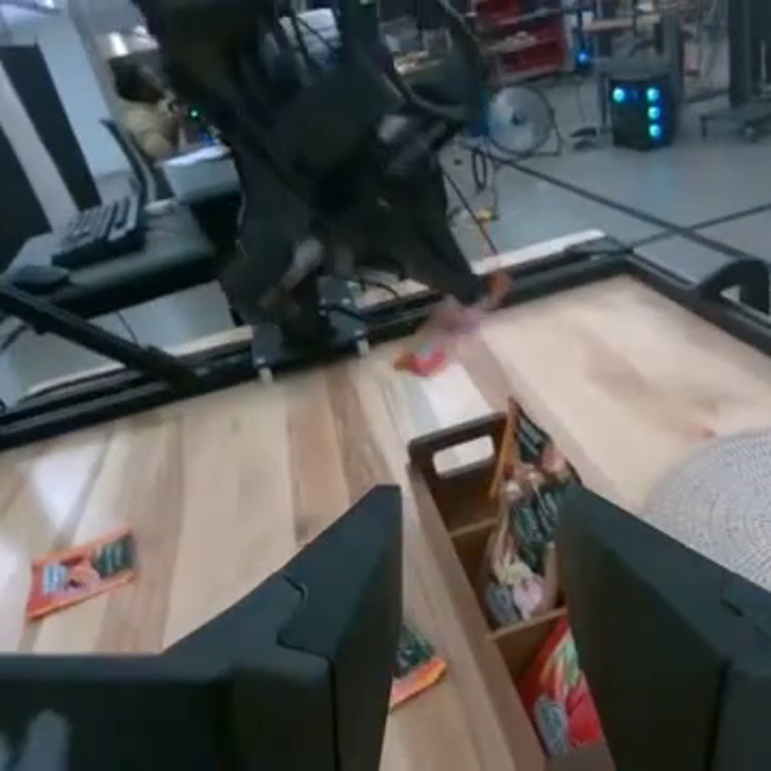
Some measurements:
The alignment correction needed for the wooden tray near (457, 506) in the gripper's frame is 19 mm right and 179 mm down.
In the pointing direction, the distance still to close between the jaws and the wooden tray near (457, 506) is 310 mm.
